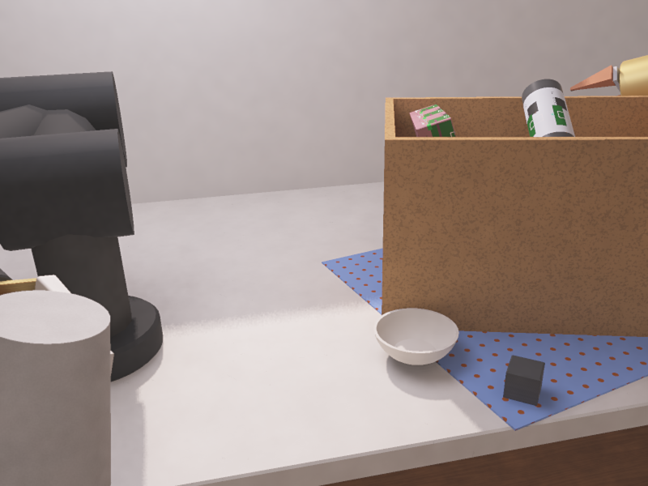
Q1. The block at column 523, row 380 from the bowl at column 415, row 335, distance? Roughly is fine.
A1. ~14 cm

Q2. The point at column 500, row 459 from the point at column 561, row 320, distance? Roughly is fine.
A2. ~98 cm

Q3. The point at column 372, row 166 from the point at column 535, row 199, distance? Roughly is fine.
A3. ~61 cm

Q4. The point at column 395, row 276 from the point at column 636, row 61, distance? Roughly is fine.
A4. ~53 cm

